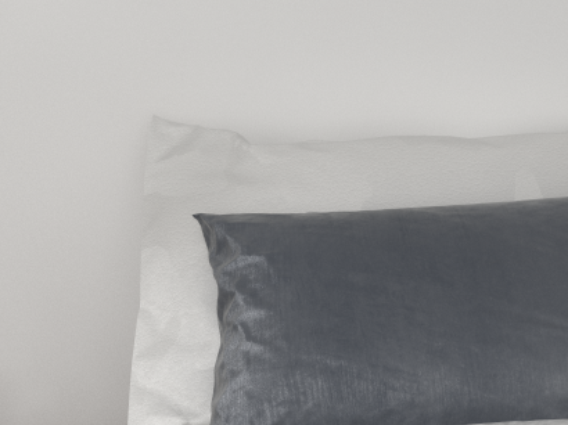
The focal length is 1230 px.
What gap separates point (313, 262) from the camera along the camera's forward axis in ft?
5.82

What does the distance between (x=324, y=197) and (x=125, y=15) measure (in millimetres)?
563

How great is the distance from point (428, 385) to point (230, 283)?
1.13 feet

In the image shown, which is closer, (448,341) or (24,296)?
(448,341)

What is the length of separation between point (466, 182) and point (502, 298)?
34 cm

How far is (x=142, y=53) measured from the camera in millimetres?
2265

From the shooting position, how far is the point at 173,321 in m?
1.93

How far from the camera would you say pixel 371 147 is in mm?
2056

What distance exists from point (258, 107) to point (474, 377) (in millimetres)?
816

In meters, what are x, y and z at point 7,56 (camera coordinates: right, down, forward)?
(-0.51, -0.29, 2.27)

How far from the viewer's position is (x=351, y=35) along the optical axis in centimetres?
226

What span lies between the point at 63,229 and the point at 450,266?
2.82 feet

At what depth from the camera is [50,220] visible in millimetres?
2308

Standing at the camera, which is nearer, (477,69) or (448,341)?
(448,341)

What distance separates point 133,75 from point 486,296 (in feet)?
2.88

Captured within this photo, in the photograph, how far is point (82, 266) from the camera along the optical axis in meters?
2.32

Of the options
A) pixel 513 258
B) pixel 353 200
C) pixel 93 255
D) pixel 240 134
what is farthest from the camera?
pixel 93 255

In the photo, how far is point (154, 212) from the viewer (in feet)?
6.79

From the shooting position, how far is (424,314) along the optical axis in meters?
1.69

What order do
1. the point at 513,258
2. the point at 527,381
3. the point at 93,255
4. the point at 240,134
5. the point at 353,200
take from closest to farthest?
the point at 527,381
the point at 513,258
the point at 353,200
the point at 240,134
the point at 93,255

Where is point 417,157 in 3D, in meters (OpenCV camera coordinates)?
(0.22, -0.09, 2.03)

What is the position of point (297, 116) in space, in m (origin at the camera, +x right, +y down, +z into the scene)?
(0.02, -0.18, 2.28)

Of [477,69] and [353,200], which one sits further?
[477,69]
